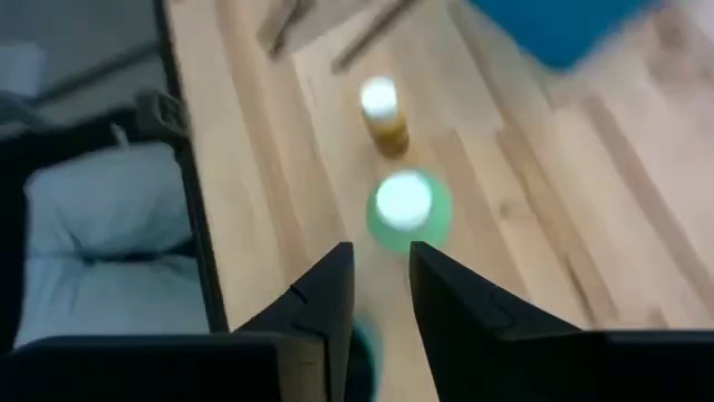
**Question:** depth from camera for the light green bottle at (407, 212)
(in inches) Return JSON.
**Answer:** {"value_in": 7.1}

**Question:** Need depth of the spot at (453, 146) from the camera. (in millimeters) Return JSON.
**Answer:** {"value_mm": 349}

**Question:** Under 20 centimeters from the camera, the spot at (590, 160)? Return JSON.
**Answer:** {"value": false}

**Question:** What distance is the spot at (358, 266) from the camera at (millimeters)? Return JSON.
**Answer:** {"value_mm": 342}

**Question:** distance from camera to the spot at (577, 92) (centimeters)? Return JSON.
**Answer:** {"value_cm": 33.5}

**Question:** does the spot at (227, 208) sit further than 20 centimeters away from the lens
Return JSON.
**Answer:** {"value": true}

